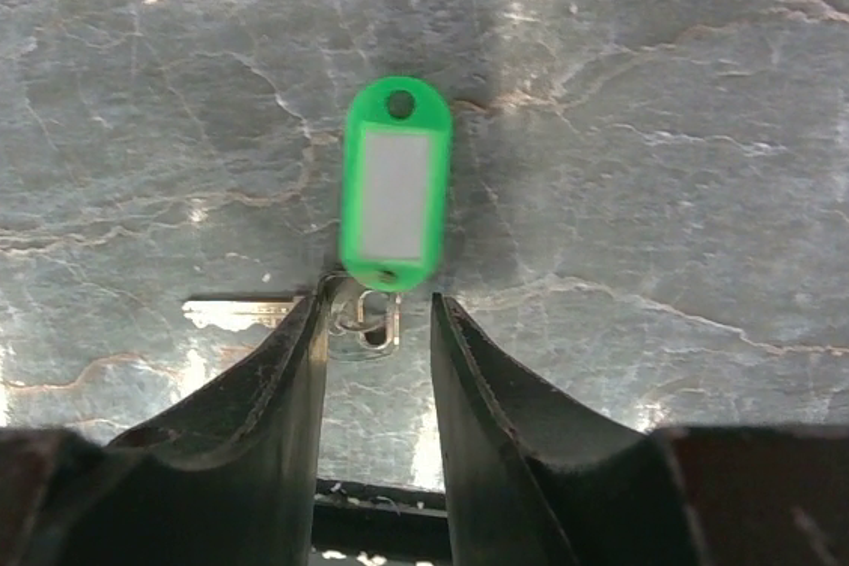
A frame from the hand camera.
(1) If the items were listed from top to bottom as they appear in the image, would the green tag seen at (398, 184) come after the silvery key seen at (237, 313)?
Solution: no
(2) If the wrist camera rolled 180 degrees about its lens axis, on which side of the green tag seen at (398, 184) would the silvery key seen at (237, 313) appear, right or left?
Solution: right
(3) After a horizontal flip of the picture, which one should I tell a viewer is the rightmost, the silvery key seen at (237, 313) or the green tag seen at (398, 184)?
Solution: the silvery key
